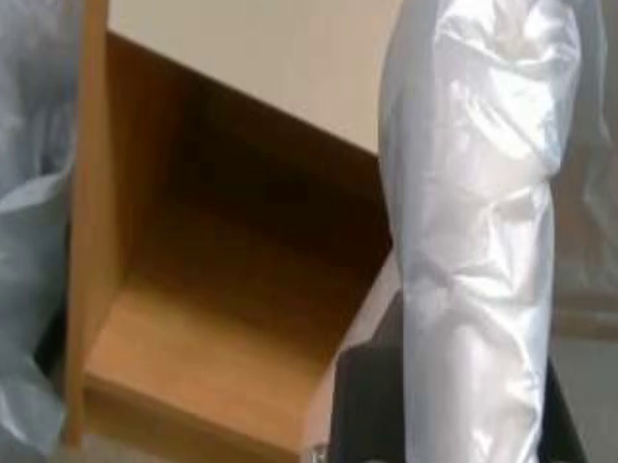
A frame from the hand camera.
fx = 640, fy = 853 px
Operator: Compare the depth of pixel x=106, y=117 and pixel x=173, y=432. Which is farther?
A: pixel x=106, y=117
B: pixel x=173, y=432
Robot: B: pixel x=173, y=432
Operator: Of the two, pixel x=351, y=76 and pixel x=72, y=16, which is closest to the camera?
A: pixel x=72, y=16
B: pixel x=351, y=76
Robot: B: pixel x=351, y=76
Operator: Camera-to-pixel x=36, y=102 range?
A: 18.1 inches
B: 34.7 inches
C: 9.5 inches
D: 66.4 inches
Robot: A: 18.1 inches
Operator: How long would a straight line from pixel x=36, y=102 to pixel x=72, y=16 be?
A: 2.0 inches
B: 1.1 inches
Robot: A: 2.0 inches
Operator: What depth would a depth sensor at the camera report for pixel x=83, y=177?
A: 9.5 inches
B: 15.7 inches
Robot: B: 15.7 inches
